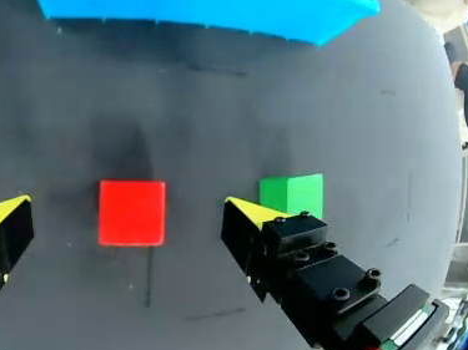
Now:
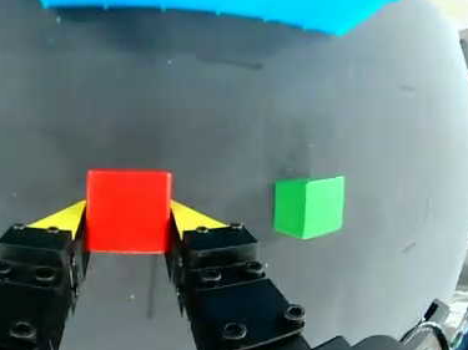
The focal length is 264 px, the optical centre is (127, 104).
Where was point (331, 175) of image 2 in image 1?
[310, 172]
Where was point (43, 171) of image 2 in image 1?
[46, 171]
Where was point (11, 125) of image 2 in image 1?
[17, 128]
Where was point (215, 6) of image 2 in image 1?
[204, 20]
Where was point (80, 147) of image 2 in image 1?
[81, 149]
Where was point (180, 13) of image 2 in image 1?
[171, 26]
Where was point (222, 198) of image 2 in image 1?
[210, 194]
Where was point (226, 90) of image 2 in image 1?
[213, 97]
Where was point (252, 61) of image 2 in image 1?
[237, 70]
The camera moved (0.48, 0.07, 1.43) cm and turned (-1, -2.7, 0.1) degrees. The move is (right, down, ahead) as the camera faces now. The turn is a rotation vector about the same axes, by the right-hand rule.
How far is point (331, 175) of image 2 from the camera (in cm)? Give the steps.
Match in image 1: (310, 172)
Lens distortion: too large to triangulate
Depth by eye ~ 13.0 cm
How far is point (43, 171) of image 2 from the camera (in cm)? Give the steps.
Match in image 1: (46, 171)
Lens distortion: too large to triangulate
Depth by eye ~ 12.7 cm
